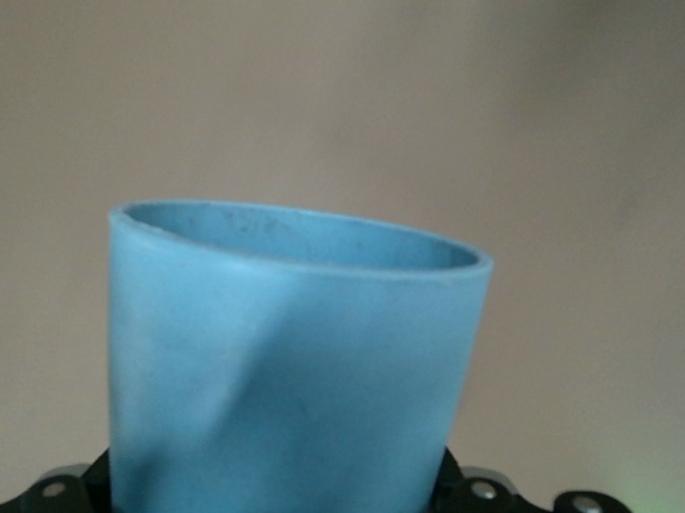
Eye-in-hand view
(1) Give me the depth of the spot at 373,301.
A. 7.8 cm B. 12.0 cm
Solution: A
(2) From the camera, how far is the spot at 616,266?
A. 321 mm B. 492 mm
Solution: B
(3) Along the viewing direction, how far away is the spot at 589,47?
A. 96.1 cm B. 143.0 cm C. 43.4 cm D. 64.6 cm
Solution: C
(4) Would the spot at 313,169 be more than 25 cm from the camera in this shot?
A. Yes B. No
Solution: A
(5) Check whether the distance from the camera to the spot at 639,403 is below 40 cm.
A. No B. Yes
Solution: A
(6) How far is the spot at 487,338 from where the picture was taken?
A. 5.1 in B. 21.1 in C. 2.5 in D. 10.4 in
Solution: B
